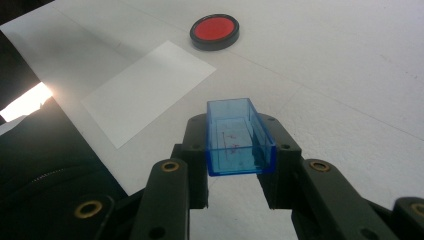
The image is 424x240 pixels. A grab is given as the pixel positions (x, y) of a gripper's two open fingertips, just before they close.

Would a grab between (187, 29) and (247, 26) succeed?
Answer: Yes

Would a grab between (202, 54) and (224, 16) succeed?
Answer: Yes

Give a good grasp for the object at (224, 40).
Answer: [[184, 40], [247, 28]]

